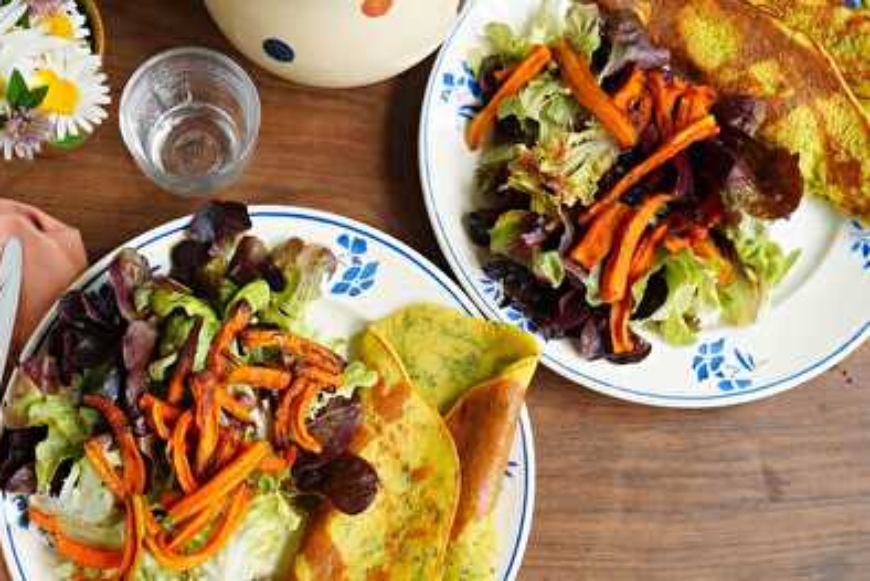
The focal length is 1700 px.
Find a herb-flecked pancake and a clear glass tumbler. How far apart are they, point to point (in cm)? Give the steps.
Herb-flecked pancake: at (451, 350), depth ≈ 83.5 cm
Clear glass tumbler: at (191, 120), depth ≈ 88.0 cm
Difference across the image ≈ 17.6 cm
Depth difference = 88.0 − 83.5 = 4.5 cm
Straight-line distance = √(difference across the image² + depth difference²) = √(17.6² + 4.5²) = 18.2 cm
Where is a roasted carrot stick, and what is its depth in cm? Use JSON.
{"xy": [654, 162], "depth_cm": 84.3}
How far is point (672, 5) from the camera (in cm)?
88.1
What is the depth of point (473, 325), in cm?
83.2
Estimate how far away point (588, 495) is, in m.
0.86
